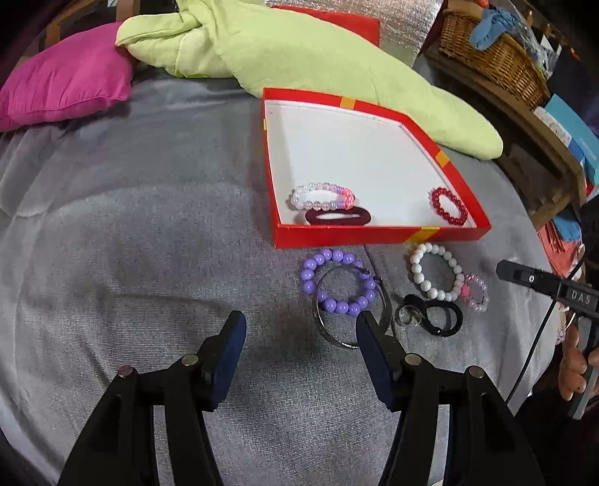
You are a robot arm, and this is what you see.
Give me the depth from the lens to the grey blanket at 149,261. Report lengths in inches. 5.7 inches
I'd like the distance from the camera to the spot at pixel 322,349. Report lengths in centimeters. 13.9 centimeters
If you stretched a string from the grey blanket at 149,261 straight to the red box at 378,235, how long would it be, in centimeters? 18.1 centimeters
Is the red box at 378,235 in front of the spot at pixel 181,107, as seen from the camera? yep
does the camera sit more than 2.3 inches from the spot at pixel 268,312 yep
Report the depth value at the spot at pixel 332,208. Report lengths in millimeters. 189 millimeters
